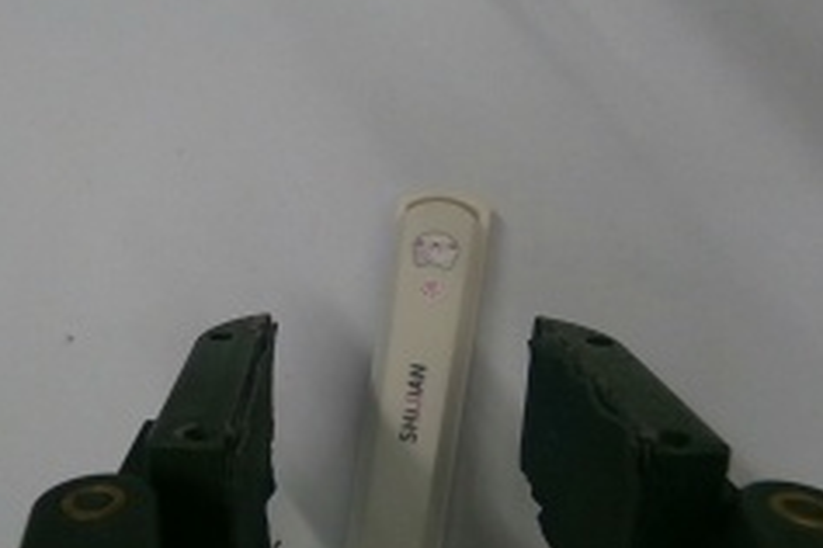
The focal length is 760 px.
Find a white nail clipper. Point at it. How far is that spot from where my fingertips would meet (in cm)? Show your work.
Where the fingertips would meet: at (384, 376), depth ≈ 11.2 cm
White nail clipper: at (421, 362), depth ≈ 11.3 cm
Ahead = object depth − fingertip depth = 11.3 − 11.2 = 0.1 cm
Right of the fingertips ≈ 0.6 cm
Down from the fingertips ≈ -0.2 cm
Distance = √(ahead² + right² + down²) = √(0.1² + 0.6² + (-0.2)²) = 0.6 cm
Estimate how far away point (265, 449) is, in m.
0.089
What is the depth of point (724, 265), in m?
0.118
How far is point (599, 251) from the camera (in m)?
0.121
